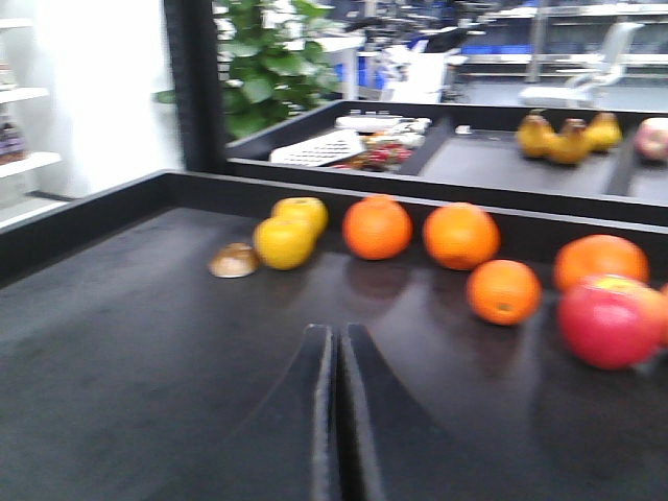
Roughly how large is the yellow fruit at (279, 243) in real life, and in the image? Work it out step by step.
Real size ≈ 8.7 cm
Opposite edges: (254, 243), (314, 243)
Apparent size = 314 - 254 = 60 px
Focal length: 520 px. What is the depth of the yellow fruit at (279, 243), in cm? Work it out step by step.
Distance from the camera = focal length · real size / apparent size = 520 · 8.7 / 60 = 75.4 cm
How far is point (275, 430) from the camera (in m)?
0.075
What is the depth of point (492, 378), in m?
0.525
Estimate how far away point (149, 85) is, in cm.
229.2
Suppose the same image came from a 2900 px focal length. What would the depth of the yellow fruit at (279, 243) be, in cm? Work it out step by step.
Distance from the camera = focal length · real size / apparent size = 2900 · 8.7 / 60 = 420.5 cm
